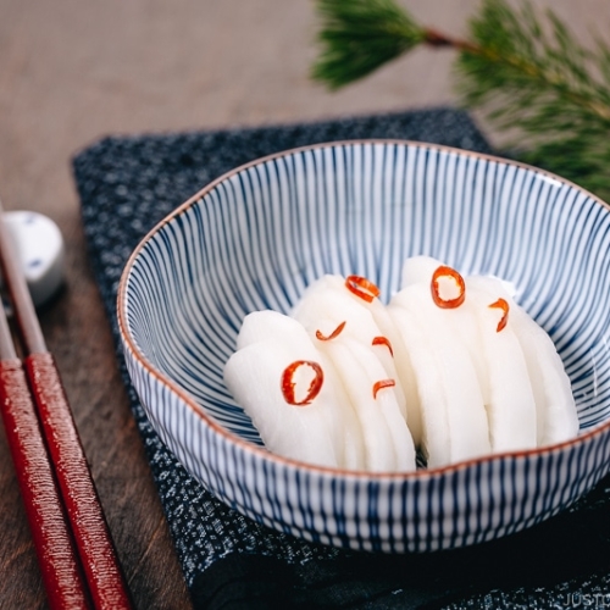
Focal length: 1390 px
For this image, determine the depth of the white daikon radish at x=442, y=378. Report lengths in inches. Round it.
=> 13 inches.
